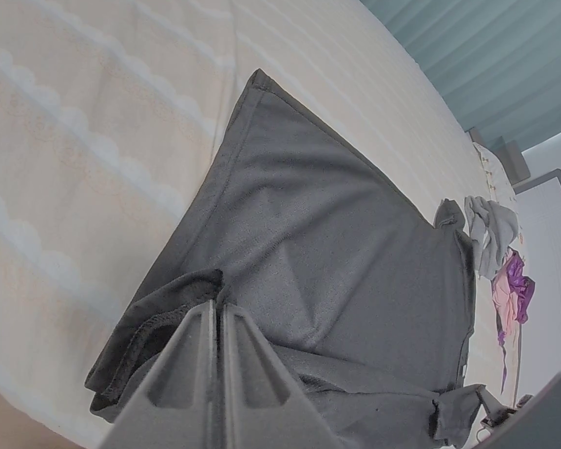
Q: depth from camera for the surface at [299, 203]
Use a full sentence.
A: From the lens, the surface at [299, 203] is about 224 mm away.
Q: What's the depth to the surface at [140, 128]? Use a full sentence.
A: The distance from the camera to the surface at [140, 128] is 152 mm.
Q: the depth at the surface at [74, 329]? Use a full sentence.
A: As far as I can tell, the surface at [74, 329] is 107 mm from the camera.
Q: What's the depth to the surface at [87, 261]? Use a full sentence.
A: The surface at [87, 261] is at a depth of 118 mm.
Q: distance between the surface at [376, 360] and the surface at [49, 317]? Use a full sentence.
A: The actual distance between the surface at [376, 360] and the surface at [49, 317] is close to 279 mm.
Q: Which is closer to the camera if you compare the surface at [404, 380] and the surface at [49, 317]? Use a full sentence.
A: Of the surface at [404, 380] and the surface at [49, 317], the shallower in depth is the surface at [49, 317].
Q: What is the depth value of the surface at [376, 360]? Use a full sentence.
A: The scene depth at the surface at [376, 360] is 249 mm.
